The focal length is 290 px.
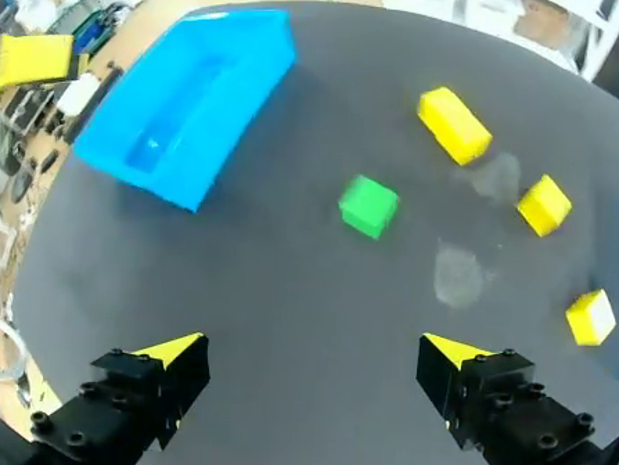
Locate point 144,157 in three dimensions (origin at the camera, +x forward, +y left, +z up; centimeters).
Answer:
(30.0, 19.6, 9.0)

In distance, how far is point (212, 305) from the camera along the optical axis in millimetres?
226

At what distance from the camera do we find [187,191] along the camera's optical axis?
237mm

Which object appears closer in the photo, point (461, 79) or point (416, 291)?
point (416, 291)

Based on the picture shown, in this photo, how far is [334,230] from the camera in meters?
0.227

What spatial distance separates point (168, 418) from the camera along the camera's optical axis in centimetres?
6.6

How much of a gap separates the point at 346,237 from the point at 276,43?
21.0 centimetres

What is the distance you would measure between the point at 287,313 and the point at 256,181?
11.7cm

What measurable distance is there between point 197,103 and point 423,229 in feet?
0.948

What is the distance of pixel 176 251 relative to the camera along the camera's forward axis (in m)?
0.249

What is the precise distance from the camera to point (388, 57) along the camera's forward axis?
281mm

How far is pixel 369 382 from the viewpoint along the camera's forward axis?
0.607 feet

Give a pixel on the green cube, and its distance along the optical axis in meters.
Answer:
[369,208], 0.197 meters

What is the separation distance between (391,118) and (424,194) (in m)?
0.083

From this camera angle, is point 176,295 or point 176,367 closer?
point 176,367

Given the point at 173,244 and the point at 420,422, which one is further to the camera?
the point at 173,244

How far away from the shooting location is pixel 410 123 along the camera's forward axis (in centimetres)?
24.5

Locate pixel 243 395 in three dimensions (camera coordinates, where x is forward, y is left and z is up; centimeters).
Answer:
(19.8, 5.3, -12.5)
